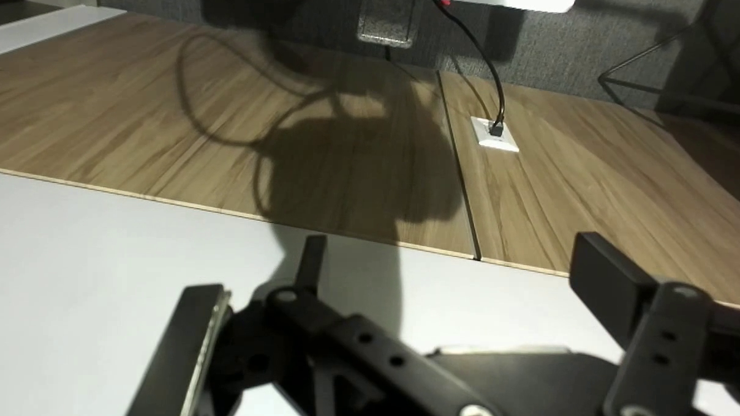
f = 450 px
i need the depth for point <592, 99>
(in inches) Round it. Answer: 51 inches
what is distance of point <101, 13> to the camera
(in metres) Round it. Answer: 1.25 metres
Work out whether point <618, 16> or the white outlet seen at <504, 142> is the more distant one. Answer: Point <618, 16>
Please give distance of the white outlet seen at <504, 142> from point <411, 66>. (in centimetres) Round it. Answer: 48 centimetres
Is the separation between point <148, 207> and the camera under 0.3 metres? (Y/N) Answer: N
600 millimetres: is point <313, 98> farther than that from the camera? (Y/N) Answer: Y
